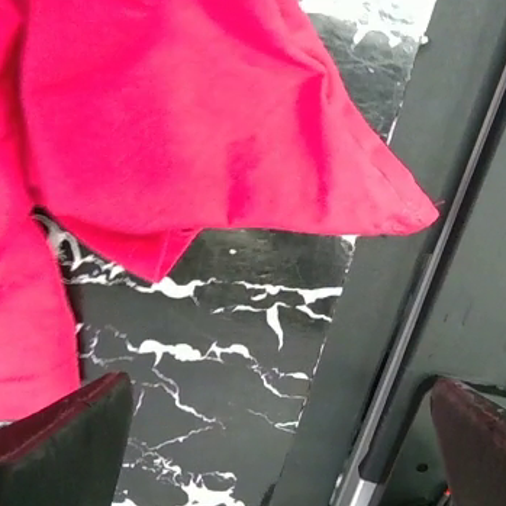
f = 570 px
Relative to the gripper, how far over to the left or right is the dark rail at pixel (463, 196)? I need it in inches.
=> 3.0 right
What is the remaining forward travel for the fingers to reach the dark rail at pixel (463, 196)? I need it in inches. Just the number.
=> 4.6
